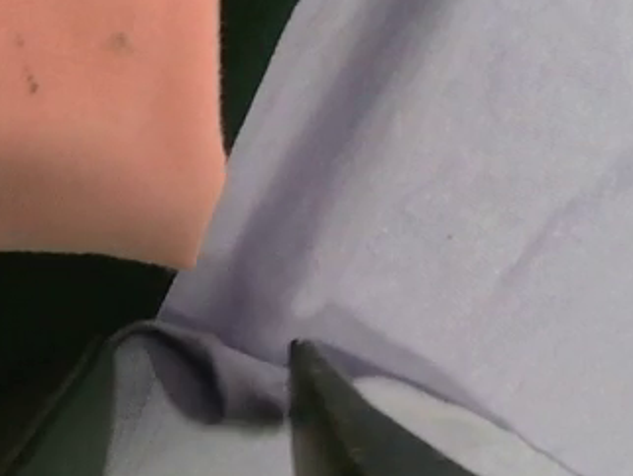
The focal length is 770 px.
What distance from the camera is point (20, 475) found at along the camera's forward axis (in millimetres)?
80

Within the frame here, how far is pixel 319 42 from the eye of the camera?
190 mm

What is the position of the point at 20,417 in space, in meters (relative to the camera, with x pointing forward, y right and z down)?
(0.097, -0.039, 0.024)

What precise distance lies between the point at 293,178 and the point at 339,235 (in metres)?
0.022

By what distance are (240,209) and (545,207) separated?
0.339 ft

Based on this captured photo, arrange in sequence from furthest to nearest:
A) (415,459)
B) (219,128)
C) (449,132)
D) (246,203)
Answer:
(449,132), (246,203), (219,128), (415,459)

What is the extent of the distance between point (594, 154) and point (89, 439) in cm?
18.8

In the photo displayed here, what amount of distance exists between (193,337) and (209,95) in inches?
3.69

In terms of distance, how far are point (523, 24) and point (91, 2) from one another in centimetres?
15.2

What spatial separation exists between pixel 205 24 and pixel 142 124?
0.70 inches

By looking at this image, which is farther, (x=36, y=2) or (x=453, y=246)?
(x=453, y=246)

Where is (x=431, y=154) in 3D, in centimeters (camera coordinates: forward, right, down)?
(21.6, 3.1, -2.3)

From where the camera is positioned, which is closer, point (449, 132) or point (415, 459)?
point (415, 459)

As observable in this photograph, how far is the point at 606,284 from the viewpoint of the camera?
0.267 metres

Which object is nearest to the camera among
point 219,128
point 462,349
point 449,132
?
point 219,128

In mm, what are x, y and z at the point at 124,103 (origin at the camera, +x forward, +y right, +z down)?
(102, -26, -18)

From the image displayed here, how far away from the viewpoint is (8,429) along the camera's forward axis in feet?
0.306

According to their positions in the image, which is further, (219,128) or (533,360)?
(533,360)

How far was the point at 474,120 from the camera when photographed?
22.1 cm

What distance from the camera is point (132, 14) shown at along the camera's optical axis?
0.102m

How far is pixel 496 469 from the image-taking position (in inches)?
10.41

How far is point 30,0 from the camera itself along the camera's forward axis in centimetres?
9.5

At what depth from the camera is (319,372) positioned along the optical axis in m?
0.122
